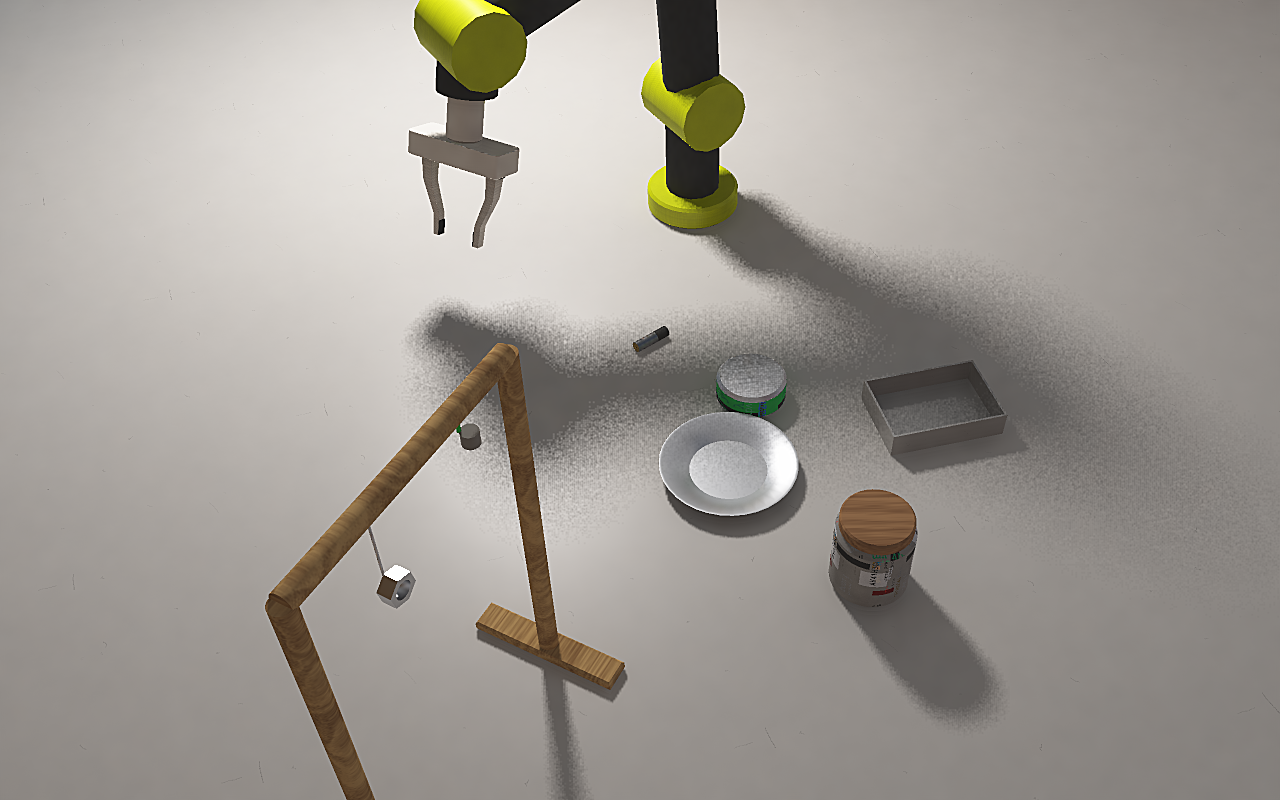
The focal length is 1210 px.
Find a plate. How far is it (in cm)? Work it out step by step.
Pixel: (728, 463)
Edges: (659, 464), (798, 464)
Span in the image = 798 − 659 = 139 px
Physical span ≈ 16.0 cm
Depth = focal length × physical span / span in the image = 1210 × 16.0 / 139 = 139.3 cm
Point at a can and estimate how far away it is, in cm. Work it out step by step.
Pixel: (751, 385)
Edges: (716, 377), (785, 391)
Span in the image = √((785 − 716)² + (391 − 377)²) = 70 px
Physical span ≈ 8.4 cm
Depth = focal length × physical span / span in the image = 1210 × 8.4 / 70 = 145.2 cm
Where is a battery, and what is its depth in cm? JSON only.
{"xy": [651, 339], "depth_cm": 154.8}
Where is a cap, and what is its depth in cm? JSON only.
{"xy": [470, 436], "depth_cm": 91.4}
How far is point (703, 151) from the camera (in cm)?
166.8
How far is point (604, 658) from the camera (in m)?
1.21
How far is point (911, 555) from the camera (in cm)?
122.0
